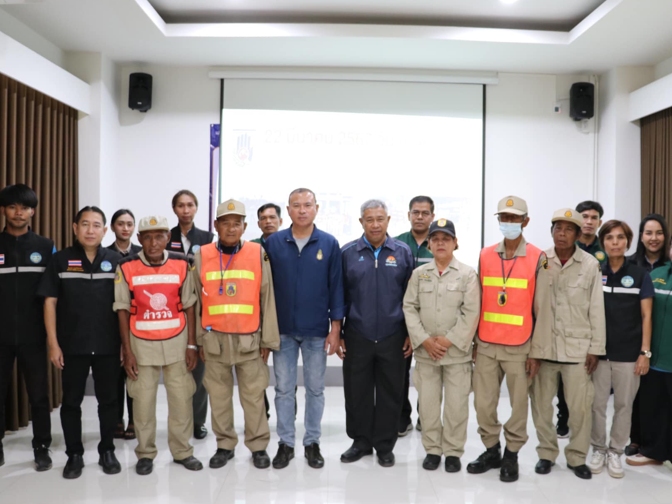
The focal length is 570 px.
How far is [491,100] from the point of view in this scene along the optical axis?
19.1 ft

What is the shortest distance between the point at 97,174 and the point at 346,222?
7.88 feet

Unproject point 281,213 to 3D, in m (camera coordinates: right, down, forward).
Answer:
(-0.56, -0.40, 5.90)

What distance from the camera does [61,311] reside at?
3.28 m

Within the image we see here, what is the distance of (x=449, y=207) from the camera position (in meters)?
5.84

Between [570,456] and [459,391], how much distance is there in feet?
2.58

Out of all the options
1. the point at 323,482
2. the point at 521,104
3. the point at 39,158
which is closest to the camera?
the point at 323,482

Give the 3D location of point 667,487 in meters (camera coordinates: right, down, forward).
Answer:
(1.88, 1.34, 3.18)

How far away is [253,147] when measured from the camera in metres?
5.81

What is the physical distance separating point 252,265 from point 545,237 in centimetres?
375

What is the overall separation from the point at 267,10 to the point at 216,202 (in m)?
1.92

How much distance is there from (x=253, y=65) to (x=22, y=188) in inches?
117

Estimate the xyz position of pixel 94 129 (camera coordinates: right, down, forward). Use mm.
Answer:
(-2230, -1133, 5356)

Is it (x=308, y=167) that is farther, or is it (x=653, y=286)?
(x=308, y=167)

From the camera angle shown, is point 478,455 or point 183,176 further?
point 183,176

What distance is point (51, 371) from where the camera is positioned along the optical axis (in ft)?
15.0

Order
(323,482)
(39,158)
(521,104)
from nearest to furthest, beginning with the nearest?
(323,482)
(39,158)
(521,104)

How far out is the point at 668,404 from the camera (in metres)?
3.39

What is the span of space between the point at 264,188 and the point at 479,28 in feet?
8.23

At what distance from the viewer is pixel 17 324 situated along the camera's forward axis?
3331 millimetres

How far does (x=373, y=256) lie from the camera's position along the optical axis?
3.40 metres

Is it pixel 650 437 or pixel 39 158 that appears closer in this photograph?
pixel 650 437

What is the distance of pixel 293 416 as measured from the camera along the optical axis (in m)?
3.47
